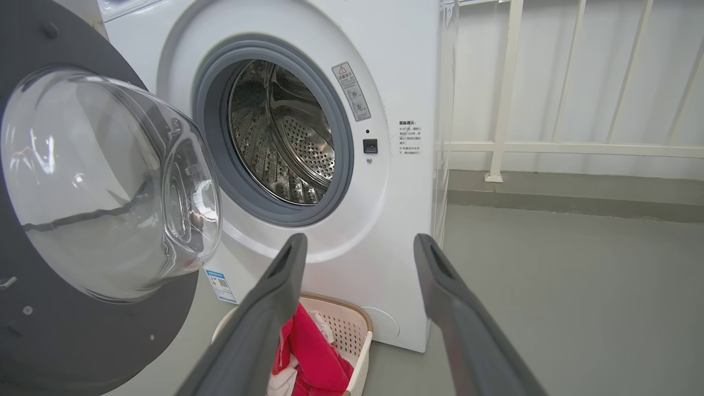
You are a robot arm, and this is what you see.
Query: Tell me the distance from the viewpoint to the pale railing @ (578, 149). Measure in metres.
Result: 1.073
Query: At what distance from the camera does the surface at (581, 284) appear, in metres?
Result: 0.736
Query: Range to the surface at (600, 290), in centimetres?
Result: 70.7
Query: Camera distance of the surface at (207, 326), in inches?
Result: 29.5
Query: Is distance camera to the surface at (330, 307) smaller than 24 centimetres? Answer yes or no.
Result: No
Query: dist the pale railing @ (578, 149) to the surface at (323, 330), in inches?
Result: 48.2
